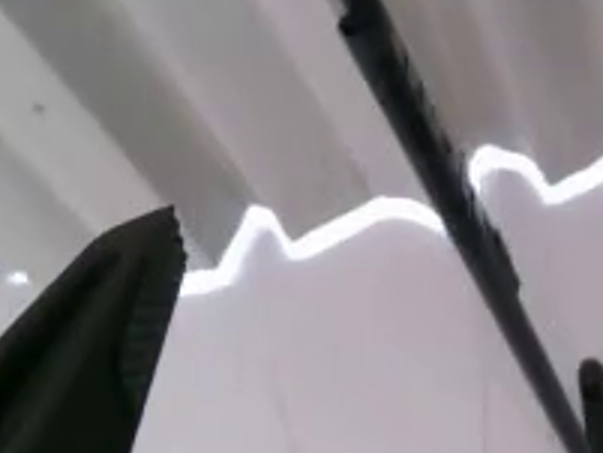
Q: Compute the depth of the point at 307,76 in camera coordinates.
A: The point at 307,76 sits about 1227 mm away.
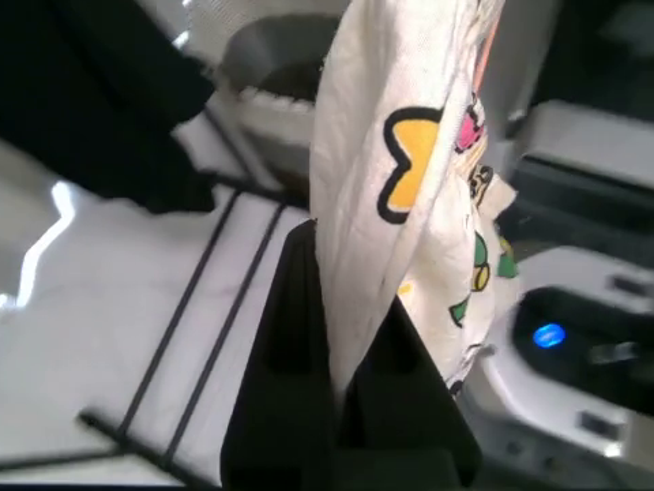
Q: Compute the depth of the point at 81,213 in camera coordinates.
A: The point at 81,213 sits about 1220 mm away.
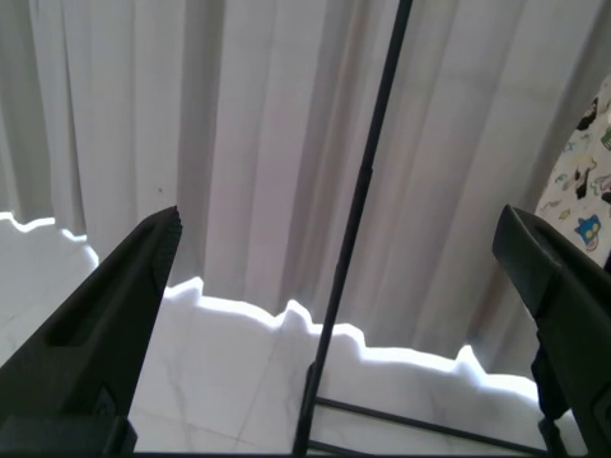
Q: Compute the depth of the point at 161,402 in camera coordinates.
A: The point at 161,402 sits about 1090 mm away.
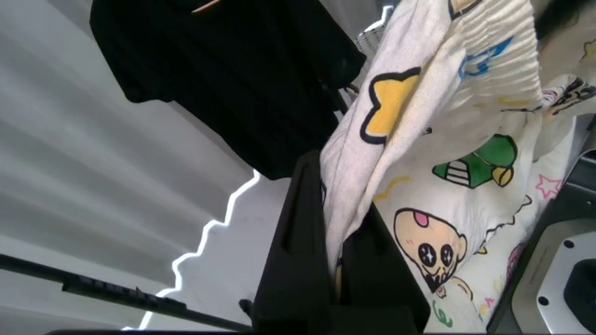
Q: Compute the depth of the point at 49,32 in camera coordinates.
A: The point at 49,32 sits about 736 mm away.
